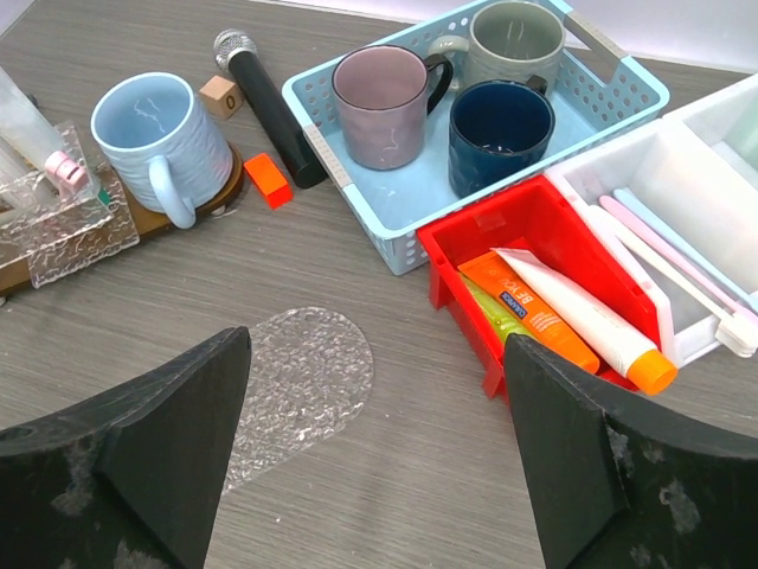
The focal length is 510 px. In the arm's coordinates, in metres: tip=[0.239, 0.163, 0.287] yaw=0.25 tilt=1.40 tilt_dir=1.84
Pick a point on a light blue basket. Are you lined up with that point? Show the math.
Light blue basket: pixel (405, 196)
Spot straight below the gripper: (411, 488)
Offset right in the image ≈ 0.000 m
Offset up in the image ≈ 0.272 m
Image right, in the arm's axes = (cos(yaw), sin(yaw)) = (cos(0.25), sin(0.25)) = (0.969, 0.247)
Image up, in the arm's axes = (-sin(yaw), cos(yaw)) = (-0.247, 0.969)
Move = offset right × image right + offset up × image up = 0.000 × (0.969, 0.247) + 0.272 × (-0.247, 0.969) = (-0.067, 0.264) m
New position = tip + move = (0.239, 0.163) + (-0.067, 0.264) = (0.172, 0.427) m
Distance to move = √((-0.067)² + 0.264²) = 0.272 m
Lined up (within 0.02 m)? 0.272 ≥ 0.02, so no
